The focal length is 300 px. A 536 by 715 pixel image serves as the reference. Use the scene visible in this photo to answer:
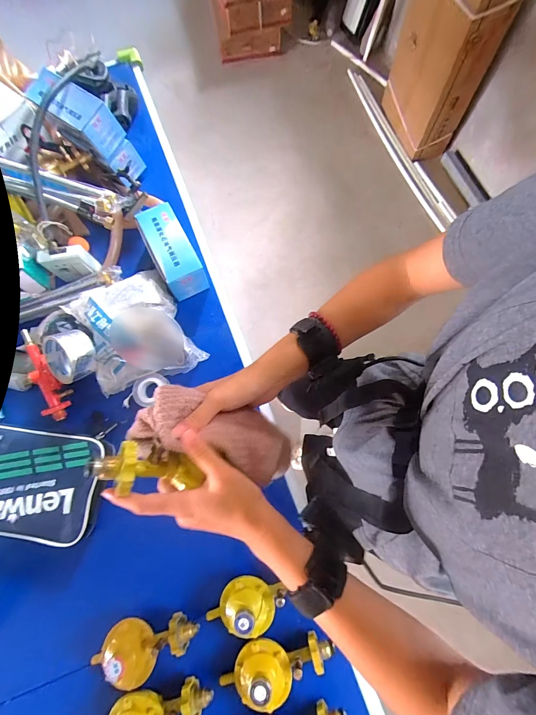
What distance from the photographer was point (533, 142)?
3.878ft

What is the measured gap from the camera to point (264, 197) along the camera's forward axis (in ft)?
5.077

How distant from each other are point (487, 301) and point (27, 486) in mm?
695

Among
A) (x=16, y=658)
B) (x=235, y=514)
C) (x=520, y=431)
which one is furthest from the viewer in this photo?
(x=16, y=658)

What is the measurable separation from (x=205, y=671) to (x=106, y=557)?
241 millimetres

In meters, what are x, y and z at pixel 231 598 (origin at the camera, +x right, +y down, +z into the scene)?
(-0.056, 0.371, 0.460)

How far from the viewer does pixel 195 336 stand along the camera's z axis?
2.007ft

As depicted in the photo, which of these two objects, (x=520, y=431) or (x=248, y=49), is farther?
(x=248, y=49)

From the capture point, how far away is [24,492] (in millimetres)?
504

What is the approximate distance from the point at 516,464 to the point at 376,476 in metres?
0.219

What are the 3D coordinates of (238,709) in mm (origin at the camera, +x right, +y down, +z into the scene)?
(-45, 530, 452)

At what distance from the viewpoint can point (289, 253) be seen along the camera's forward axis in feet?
5.281

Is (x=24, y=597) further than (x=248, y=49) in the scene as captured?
No

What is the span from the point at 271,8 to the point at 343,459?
8.427ft

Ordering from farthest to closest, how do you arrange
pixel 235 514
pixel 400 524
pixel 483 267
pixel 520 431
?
pixel 400 524, pixel 235 514, pixel 483 267, pixel 520 431

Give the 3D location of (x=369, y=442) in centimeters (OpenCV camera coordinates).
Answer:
(13.1, 10.9, 38.8)

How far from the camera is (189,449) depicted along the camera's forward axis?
0.921 ft

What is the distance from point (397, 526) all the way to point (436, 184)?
6.373 ft

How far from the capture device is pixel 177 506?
27.3cm

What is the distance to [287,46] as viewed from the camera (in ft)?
6.624

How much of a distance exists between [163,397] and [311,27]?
2.722 meters

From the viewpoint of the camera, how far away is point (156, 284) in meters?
0.599

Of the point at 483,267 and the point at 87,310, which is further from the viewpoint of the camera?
the point at 87,310
